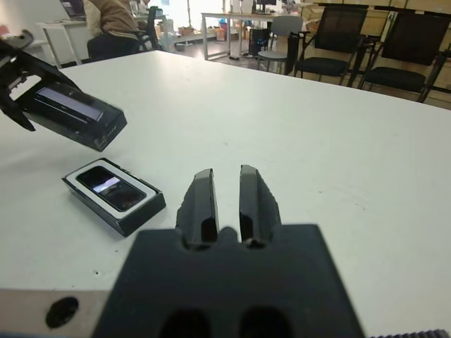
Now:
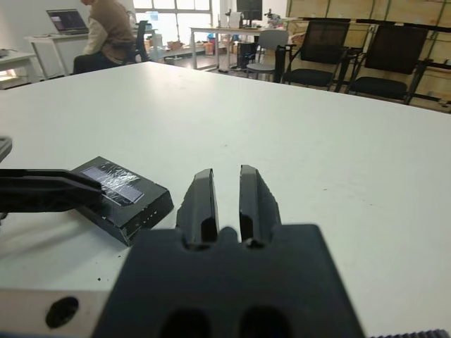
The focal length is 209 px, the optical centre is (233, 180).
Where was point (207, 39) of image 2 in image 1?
[219, 25]
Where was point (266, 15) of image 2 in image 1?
[280, 0]
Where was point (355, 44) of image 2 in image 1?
[372, 32]
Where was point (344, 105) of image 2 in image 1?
[353, 100]
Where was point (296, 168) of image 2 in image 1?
[295, 168]
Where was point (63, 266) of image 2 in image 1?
[65, 258]
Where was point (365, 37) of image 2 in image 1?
[383, 25]
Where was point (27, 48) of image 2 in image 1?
[39, 34]
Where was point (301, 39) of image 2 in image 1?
[315, 25]
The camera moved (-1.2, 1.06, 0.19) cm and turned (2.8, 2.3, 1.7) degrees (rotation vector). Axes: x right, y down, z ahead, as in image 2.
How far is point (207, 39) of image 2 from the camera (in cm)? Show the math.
Same point in image 1: (219, 25)
Lens distortion: small
Without the rotation = (219, 25) rotated by (-2.8, -2.3, -1.7) degrees = (207, 40)
Parallax in y = 40 - 39 = 1 px, too small to triangulate
Depth by eye ≈ 418.6 cm
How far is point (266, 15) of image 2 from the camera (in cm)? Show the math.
Same point in image 1: (280, 0)
Lens distortion: small
Without the rotation = (280, 0) rotated by (-2.8, -2.3, -1.7) degrees = (265, 17)
Parallax in y = 17 - 15 = 2 px, too small to triangulate
Depth by eye ≈ 331.2 cm
